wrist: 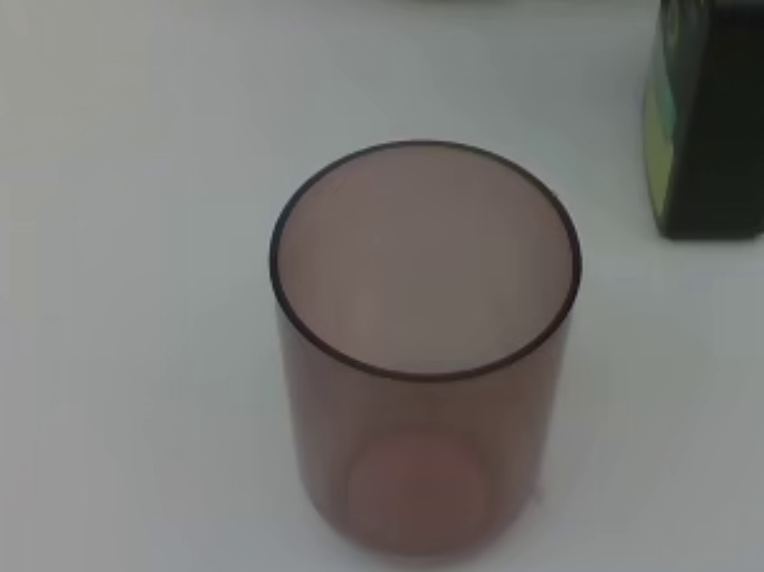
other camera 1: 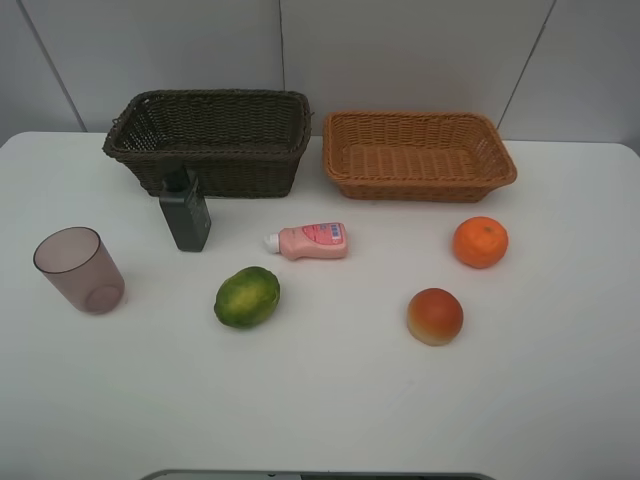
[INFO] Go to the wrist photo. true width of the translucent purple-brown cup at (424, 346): 7.0 cm
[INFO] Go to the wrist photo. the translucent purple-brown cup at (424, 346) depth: 41.3 cm
